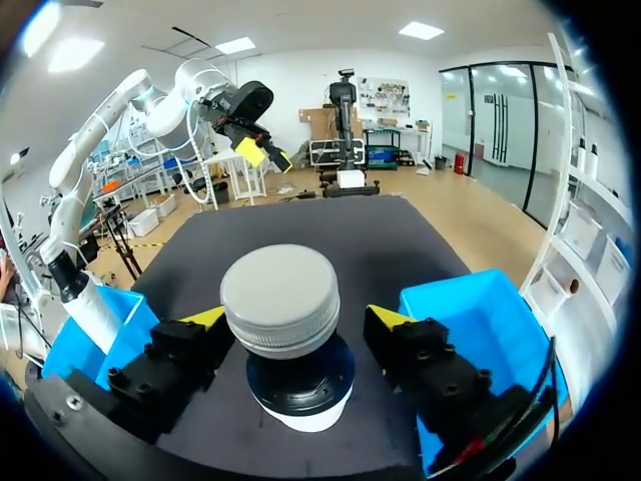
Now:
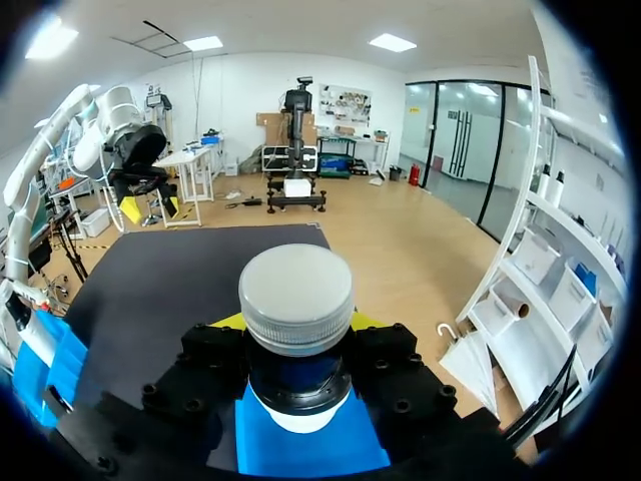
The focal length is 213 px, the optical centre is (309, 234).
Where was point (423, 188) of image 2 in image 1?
[468, 176]
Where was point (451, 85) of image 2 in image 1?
[482, 69]
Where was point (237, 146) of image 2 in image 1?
[282, 144]
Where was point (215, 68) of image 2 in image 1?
[251, 70]
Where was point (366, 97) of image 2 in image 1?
[403, 87]
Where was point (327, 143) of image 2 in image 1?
[372, 135]
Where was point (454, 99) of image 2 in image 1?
[487, 83]
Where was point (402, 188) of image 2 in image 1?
[448, 177]
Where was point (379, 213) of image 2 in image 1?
[431, 201]
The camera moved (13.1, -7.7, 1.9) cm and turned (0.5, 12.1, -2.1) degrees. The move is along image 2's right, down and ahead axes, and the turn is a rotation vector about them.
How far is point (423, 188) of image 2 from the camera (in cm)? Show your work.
Match in image 1: (468, 176)
Lens distortion: too large to triangulate
Estimated depth ≈ 360.0 cm
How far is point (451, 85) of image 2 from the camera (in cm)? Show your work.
Match in image 1: (482, 69)
Lens distortion: too large to triangulate
Estimated depth ≈ 242.4 cm
